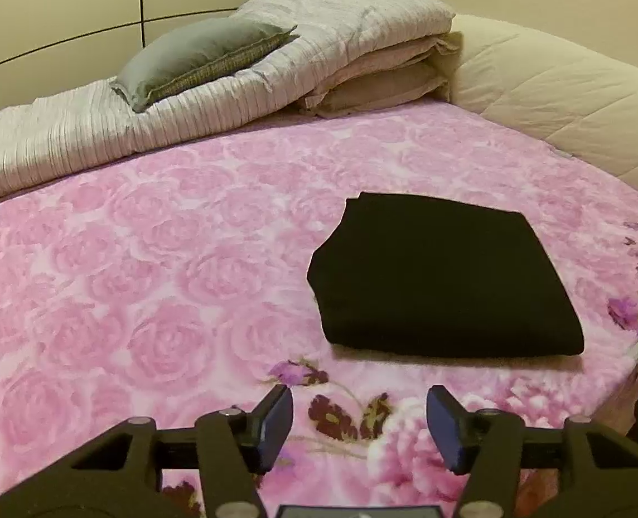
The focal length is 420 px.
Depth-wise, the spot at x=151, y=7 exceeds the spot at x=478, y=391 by 146.9 centimetres.
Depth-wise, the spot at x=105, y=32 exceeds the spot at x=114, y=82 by 67.4 centimetres.
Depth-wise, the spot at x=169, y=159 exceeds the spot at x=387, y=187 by 11.3 centimetres.
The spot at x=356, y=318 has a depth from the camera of 35.7 centimetres.
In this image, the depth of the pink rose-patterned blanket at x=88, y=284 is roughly 48.1 centimetres.
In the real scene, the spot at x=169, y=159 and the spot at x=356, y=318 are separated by 60.0 centimetres, point to point.
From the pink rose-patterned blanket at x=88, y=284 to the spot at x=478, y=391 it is 47.2 centimetres.
